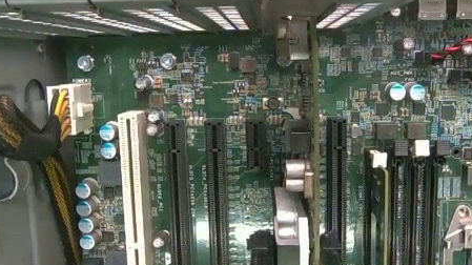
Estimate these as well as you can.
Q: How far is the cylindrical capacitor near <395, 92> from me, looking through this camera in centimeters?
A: 20.2
